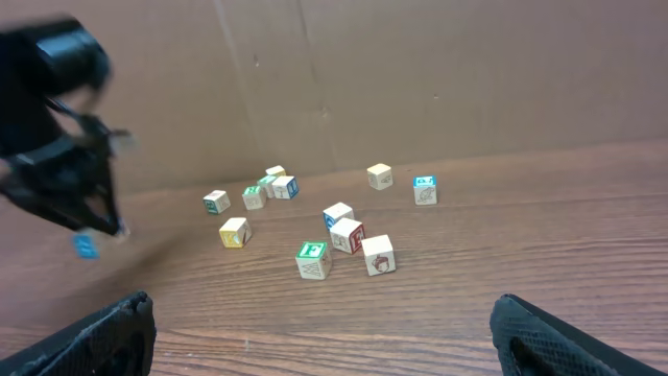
Q1. What is the true 3D distance from the point at (509, 117) to the point at (491, 359)? (in centimetres) Round it. Format: JSON
A1. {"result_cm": 42}

Q2. How much farther into the scene does the point at (228, 138) lie than the point at (431, 321)? (in centimetres) Round it. Format: JSON
A2. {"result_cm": 38}

Q3. In this image, which is closer: the point at (428, 224) or the point at (509, 117)? Format: JSON
A3. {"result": "point at (428, 224)"}

Q4. Please compare the point at (152, 281) and the point at (184, 331) and say which is nearer to the camera. Format: JSON
A4. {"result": "point at (184, 331)"}

Q5. The point at (491, 359) closer than 11 cm to the lens? Format: JSON
A5. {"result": false}

